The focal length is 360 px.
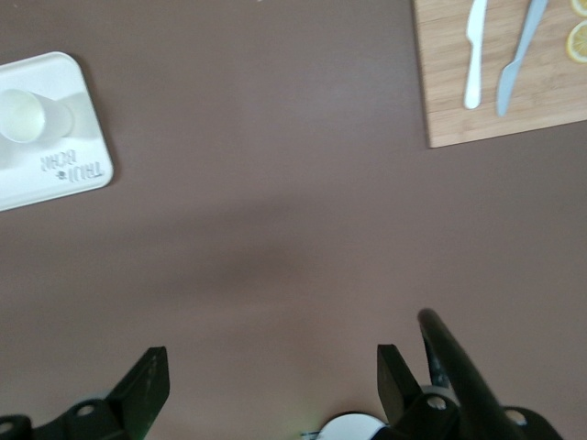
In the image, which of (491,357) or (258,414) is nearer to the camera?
(491,357)

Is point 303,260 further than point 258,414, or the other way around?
point 258,414

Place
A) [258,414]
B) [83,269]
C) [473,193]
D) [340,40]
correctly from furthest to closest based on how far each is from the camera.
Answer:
[258,414] > [83,269] > [473,193] > [340,40]

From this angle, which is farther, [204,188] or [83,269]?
[83,269]

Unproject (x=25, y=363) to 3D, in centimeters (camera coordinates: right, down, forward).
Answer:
(-53.1, 27.9, 69.0)

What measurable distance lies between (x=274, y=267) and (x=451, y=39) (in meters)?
0.46

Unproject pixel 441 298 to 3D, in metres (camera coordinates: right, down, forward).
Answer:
(0.261, 0.138, 0.631)

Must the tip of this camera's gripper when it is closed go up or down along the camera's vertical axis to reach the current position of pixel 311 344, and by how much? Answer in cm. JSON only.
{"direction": "down", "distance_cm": 16.9}

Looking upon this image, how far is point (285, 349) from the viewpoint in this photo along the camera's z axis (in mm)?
664

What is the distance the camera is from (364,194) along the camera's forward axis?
597mm

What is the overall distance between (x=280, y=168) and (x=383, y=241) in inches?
8.56

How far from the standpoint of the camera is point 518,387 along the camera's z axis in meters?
0.66

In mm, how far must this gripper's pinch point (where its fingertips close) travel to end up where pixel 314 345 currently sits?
527

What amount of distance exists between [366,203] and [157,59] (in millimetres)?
412

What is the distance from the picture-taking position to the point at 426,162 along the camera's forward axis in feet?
1.91

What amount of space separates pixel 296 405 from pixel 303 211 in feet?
1.27

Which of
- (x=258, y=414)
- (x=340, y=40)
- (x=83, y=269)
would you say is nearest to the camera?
(x=340, y=40)

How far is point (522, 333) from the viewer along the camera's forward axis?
2.101ft

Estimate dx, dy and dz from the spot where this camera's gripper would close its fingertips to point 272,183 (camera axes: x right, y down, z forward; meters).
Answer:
(-0.028, -0.123, 0.436)

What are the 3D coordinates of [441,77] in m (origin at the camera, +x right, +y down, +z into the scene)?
(0.224, -0.221, 0.541)

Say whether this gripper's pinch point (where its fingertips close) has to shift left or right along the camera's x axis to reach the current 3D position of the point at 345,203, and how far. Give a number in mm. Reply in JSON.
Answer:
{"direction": "right", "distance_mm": 95}

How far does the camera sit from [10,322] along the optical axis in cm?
67.3

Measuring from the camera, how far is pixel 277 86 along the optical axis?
0.57 meters

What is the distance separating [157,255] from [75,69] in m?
0.33

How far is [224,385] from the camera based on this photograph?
2.246ft

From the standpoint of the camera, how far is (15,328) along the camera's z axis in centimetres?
67.5

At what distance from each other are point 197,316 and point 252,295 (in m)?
0.11
